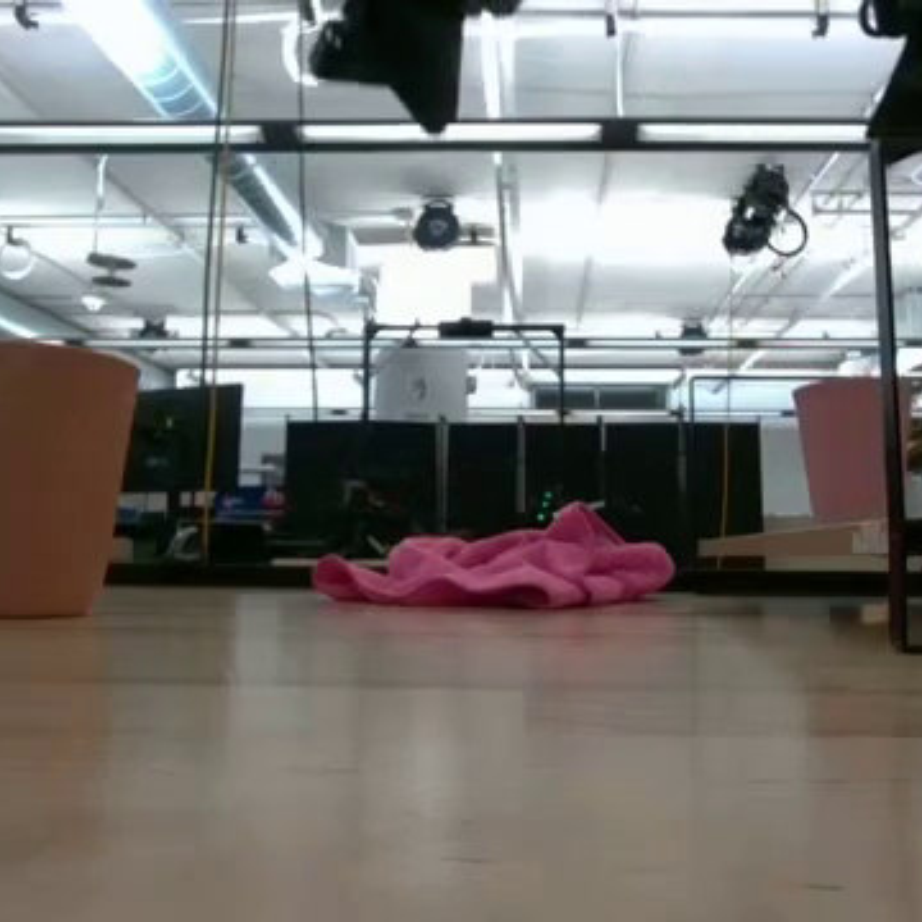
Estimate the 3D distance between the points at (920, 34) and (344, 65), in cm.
34.4
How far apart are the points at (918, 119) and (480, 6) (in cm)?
28.3
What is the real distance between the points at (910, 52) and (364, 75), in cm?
32.8
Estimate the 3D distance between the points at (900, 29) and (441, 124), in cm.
34.3
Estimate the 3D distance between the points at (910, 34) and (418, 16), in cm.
29.8
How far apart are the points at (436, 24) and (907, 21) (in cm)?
28.9
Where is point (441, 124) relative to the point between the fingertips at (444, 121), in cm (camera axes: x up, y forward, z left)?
0.1, 0.6, 0.2
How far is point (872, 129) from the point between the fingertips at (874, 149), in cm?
1.7
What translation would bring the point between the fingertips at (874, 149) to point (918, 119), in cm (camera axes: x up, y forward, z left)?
2.2, 0.8, -3.1
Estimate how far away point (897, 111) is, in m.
0.50
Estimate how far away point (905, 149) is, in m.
0.53
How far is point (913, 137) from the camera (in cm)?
52.6
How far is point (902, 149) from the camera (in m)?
0.53
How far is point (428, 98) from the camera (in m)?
0.43
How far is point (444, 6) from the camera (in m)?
0.42
